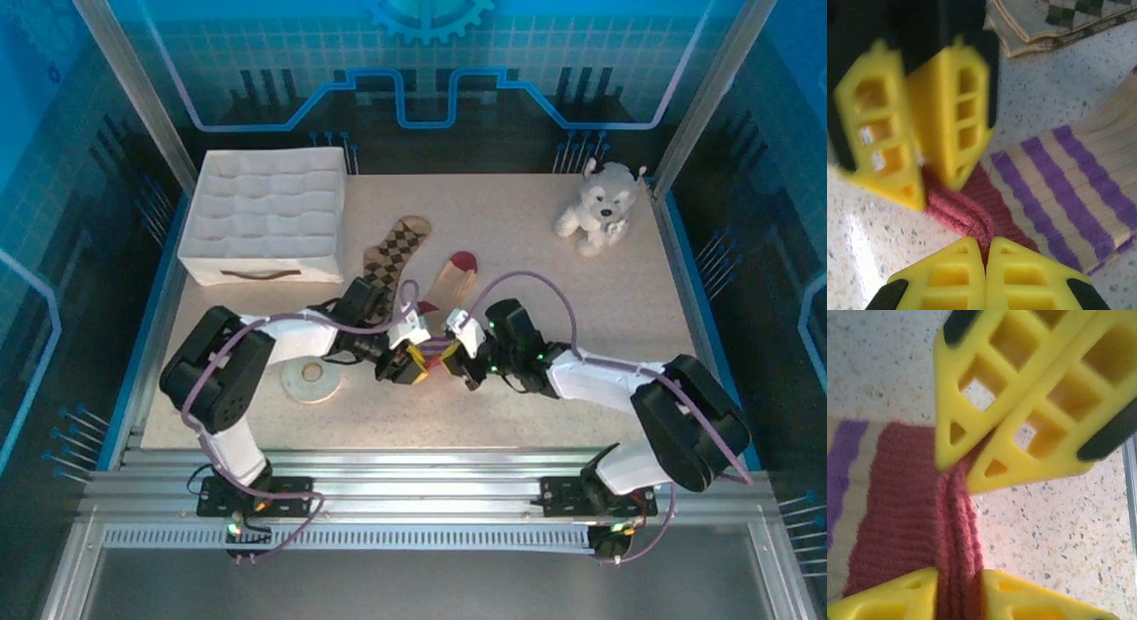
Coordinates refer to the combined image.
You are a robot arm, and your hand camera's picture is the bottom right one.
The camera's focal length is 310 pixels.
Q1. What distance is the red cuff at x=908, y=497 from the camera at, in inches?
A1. 4.2

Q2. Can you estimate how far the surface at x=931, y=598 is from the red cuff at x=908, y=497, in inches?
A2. 1.7

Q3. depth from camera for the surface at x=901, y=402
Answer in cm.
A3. 15.0

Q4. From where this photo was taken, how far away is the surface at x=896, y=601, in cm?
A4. 6.9

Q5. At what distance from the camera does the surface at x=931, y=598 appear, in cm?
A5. 7.1

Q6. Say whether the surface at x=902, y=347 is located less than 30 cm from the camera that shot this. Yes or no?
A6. yes

